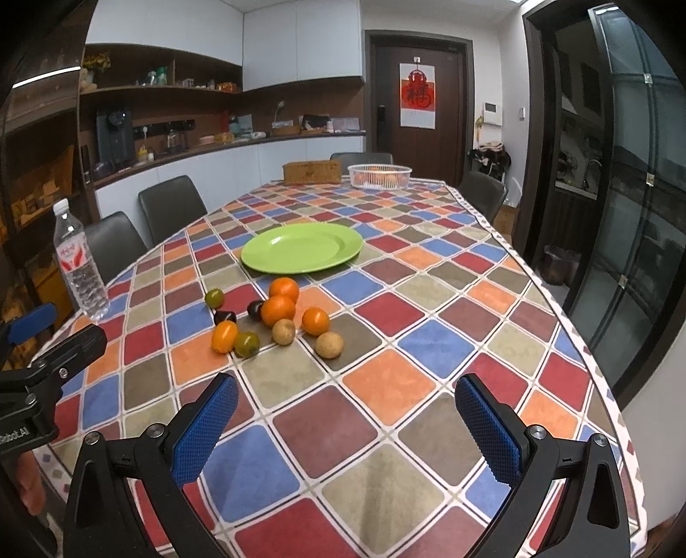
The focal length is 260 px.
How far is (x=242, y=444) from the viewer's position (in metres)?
0.181

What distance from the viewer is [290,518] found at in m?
0.133

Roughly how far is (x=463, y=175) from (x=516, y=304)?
91.15 inches

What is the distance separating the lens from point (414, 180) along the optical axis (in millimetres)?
1138

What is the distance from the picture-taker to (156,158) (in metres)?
1.207

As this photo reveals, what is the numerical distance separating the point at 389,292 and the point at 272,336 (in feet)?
0.554

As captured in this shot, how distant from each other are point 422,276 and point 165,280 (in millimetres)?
460

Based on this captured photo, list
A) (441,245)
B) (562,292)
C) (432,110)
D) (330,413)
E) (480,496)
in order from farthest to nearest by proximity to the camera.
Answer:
1. (432,110)
2. (562,292)
3. (441,245)
4. (330,413)
5. (480,496)

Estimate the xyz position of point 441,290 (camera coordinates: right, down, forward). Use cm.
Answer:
(13.6, -0.7, 36.5)

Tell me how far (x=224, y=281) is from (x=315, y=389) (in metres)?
0.263

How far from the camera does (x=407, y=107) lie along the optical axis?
77.06 inches

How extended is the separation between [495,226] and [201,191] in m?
2.143

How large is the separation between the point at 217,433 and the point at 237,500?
11.8 centimetres

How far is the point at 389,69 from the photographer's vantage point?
1.763 meters

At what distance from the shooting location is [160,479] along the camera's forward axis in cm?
4.2

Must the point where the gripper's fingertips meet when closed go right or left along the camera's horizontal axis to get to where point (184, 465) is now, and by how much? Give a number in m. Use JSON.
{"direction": "left", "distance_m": 0.051}

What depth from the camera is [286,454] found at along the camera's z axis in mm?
178

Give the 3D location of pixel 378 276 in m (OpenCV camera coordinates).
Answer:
(0.048, -0.029, 0.401)

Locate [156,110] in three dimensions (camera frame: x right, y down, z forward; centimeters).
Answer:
(-130.3, -126.2, 110.8)

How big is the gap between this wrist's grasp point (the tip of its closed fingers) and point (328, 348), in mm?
127

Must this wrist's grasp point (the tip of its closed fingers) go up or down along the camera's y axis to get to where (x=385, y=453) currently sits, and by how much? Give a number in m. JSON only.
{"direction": "down", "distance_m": 0.086}

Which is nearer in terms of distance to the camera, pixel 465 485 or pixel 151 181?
pixel 465 485

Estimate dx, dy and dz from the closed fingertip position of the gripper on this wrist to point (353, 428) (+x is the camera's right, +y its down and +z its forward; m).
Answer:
(0.004, 0.072, 0.070)

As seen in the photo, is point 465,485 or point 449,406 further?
point 449,406

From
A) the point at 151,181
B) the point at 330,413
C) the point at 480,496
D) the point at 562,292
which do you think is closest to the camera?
the point at 480,496

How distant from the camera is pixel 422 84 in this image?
180.2 cm
